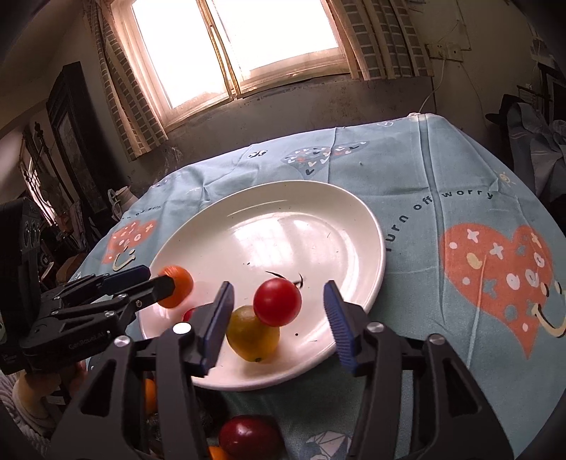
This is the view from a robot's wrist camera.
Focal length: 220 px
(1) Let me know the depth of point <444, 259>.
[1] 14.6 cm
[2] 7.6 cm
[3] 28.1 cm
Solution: 1
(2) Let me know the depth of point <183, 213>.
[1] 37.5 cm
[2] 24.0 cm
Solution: 1
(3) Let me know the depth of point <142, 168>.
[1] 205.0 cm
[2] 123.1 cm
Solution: 2
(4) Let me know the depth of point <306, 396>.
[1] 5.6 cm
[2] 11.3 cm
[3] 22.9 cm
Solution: 2
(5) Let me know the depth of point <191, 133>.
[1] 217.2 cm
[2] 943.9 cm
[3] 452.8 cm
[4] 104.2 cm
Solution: 4
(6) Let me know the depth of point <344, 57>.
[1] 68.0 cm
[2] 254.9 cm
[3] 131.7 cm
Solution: 1
